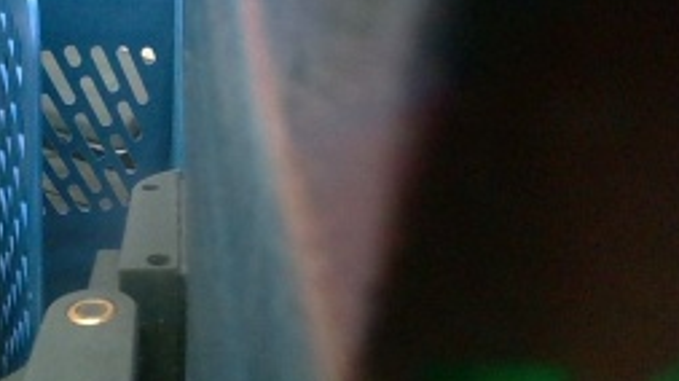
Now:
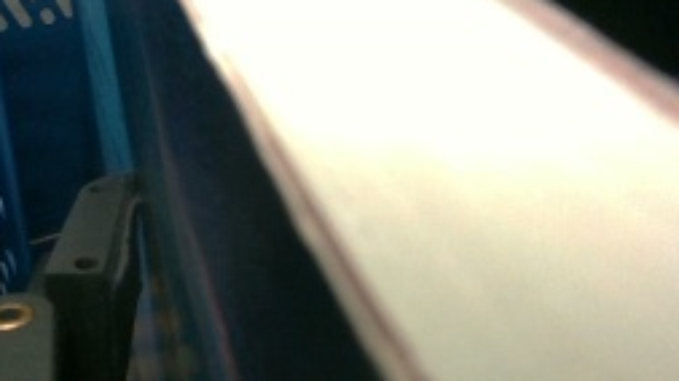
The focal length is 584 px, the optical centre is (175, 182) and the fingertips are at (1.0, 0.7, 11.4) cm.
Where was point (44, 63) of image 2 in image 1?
[96, 236]
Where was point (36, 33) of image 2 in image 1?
[93, 216]
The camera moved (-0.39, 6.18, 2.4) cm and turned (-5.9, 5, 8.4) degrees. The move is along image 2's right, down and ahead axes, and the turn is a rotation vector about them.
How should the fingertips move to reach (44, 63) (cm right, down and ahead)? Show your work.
Match in image 1: (96, 236)
Lens distortion: small
Corrected for the turn = (96, 236) rotated by (5.9, -5, -8.4) degrees = (49, 191)
Disparity in y = 191 - 63 = 128 px
Pixels from centre = 191 - 182 = 9 px
Depth = (focal length * move down - pixels from centre * move ahead) / disparity = (584 * 6.18 - 9 * 2.4) / 128 = (3609.12 - 21.6) / 128 = 3587.52 / 128 = 28.0 cm
Right of the camera = (x - centre x) * depth / focal length = (44 - 175) * 28.0 / 584 = -6.3 cm
Down from the camera = (y - centre y) * depth / focal length = (63 - 182) * 28.0 / 584 = -5.7 cm
From the fingertips = (right, down, depth) - fingertips = (-6.3, -5.7, 28.0) - (1.0, 0.7, 11.4) = (-7.3, -6.4, 16.6) cm
Between the fingers? no
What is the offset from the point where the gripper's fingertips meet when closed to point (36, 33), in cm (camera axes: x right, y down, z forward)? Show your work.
Match in image 1: (93, 216)
Lens distortion: small
Corrected for the turn = (93, 216) rotated by (5.9, -5, -8.4) degrees = (42, 172)
Disparity in y = 172 - 33 = 139 px
Pixels from centre = 172 - 182 = -10 px
Depth = (focal length * move down - pixels from centre * move ahead) / disparity = (584 * 6.18 - (-10) * 2.4) / 139 = (3609.12 - (-24)) / 139 = 3633.12 / 139 = 26.1 cm
Right of the camera = (x - centre x) * depth / focal length = (36 - 175) * 26.1 / 584 = -6.2 cm
Down from the camera = (y - centre y) * depth / focal length = (33 - 182) * 26.1 / 584 = -6.7 cm
From the fingertips = (right, down, depth) - fingertips = (-6.2, -6.7, 26.1) - (1.0, 0.7, 11.4) = (-7.2, -7.4, 14.7) cm
Between the fingers? no
